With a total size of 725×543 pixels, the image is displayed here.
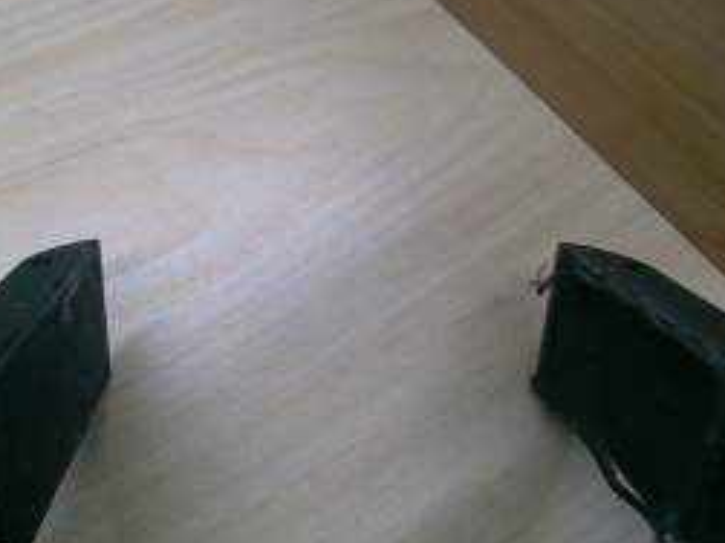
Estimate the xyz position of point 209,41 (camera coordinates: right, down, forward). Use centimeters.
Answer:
(-3.4, -5.2, 13.6)

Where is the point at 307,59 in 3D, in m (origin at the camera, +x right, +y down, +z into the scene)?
(-0.012, -0.047, 0.136)

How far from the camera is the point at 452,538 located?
0.311 feet

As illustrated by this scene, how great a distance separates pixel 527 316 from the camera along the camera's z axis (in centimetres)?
11.4

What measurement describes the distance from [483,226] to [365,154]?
27 mm

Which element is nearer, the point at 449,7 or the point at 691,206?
the point at 691,206

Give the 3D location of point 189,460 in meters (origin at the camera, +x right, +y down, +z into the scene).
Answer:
(-0.027, 0.029, 0.094)

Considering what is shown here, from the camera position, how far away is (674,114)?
115mm

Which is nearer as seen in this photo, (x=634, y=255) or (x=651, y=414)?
(x=651, y=414)

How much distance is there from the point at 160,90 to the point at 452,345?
79 mm

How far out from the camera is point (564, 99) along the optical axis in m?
0.133

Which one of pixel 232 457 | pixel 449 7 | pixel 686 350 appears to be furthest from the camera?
pixel 449 7

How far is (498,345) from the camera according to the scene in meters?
0.110

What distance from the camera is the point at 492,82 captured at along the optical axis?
13.9 cm

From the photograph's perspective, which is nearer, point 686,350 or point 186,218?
point 686,350

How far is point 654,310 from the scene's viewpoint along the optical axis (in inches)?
3.02

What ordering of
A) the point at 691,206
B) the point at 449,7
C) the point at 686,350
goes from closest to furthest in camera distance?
1. the point at 686,350
2. the point at 691,206
3. the point at 449,7

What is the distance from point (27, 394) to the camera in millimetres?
64

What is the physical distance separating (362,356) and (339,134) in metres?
0.048

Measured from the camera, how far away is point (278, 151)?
12.4cm

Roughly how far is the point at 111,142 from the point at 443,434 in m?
0.083

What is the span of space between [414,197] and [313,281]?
0.088 feet
